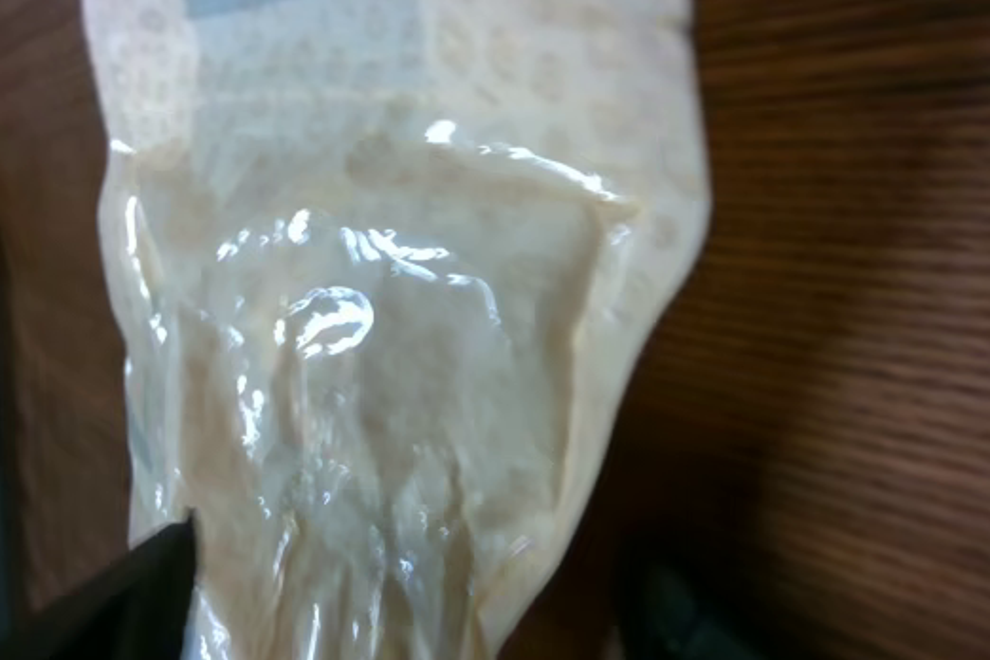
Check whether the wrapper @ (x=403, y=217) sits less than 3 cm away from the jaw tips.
no

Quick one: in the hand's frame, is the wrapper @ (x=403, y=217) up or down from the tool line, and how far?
up by 5.0 cm

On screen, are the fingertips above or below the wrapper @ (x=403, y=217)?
below

